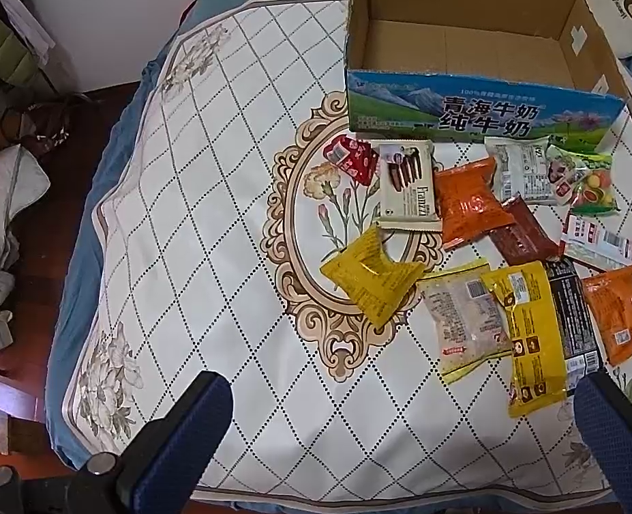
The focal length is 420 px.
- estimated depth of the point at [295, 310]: 448 mm.
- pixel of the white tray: Not in frame.
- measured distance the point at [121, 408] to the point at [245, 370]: 179 mm.
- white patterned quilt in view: 1.
